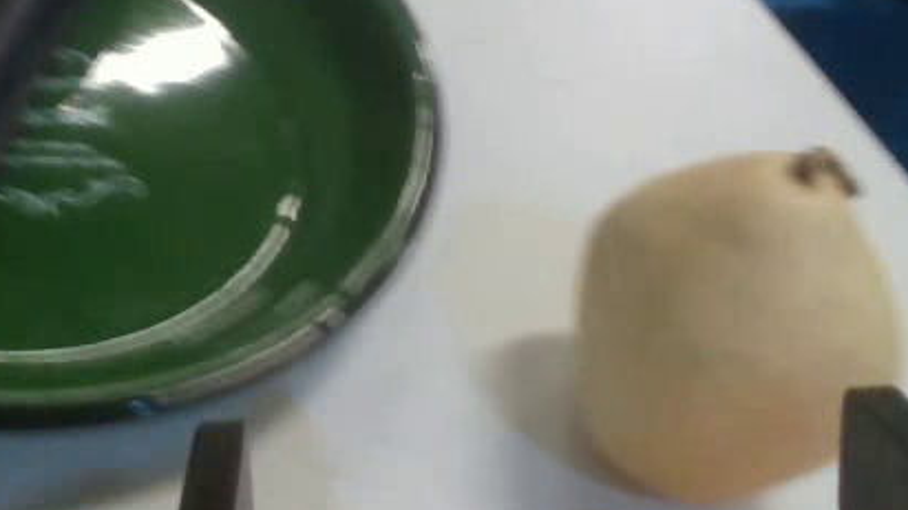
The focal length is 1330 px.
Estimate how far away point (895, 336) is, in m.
0.294
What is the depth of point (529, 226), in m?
0.387
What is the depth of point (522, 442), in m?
0.337
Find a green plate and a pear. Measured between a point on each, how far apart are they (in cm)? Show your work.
Green plate: at (210, 186), depth: about 36.6 cm
Pear: at (736, 307), depth: about 28.2 cm
Difference across the image: about 11.9 cm
Depth difference = 36.6 - 28.2 = 8.4 cm
Total distance = sqrt(difference across the image^2 + depth difference^2) = sqrt(11.9^2 + 8.4^2) = 14.6 cm
